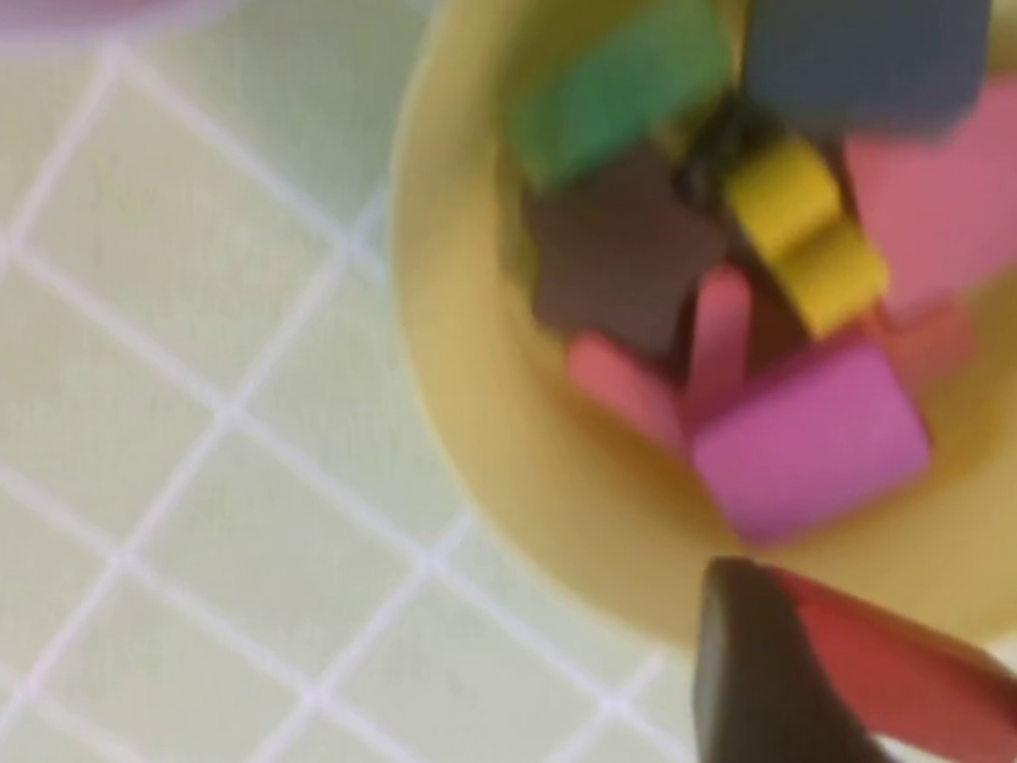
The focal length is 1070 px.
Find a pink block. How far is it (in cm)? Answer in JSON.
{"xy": [826, 433], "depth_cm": 18.1}
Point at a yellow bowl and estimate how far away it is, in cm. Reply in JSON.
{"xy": [964, 550], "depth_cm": 20.0}
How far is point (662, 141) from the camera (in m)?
0.181
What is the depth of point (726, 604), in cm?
10.2
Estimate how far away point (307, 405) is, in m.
0.210
